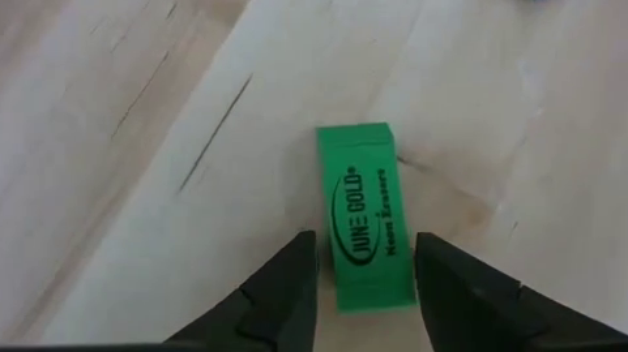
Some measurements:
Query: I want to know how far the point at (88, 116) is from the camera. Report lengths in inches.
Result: Its depth is about 4.5 in.
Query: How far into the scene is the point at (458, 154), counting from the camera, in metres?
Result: Looks like 0.115 m.
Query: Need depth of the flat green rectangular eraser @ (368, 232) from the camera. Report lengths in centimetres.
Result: Its depth is about 10.3 cm.
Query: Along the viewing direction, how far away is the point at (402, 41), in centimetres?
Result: It's roughly 12.2 cm from the lens.
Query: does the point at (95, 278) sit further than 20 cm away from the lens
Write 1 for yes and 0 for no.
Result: 0
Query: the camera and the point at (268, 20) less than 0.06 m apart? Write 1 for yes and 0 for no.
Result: 0
